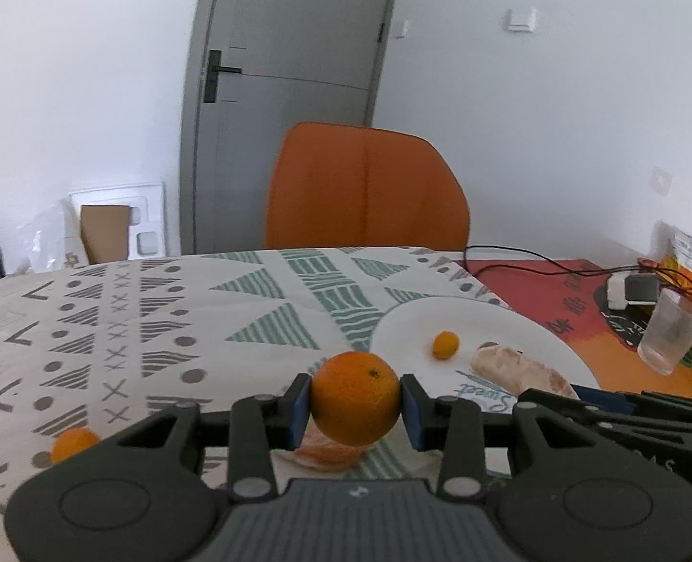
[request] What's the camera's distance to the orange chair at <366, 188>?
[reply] About 76.8 cm.
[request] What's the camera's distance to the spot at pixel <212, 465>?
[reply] About 18.9 cm.
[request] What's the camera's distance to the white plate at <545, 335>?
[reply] About 31.1 cm.
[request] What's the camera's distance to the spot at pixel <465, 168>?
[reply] About 113.1 cm.
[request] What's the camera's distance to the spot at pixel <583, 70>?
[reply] About 65.4 cm.
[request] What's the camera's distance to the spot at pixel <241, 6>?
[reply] About 113.7 cm.
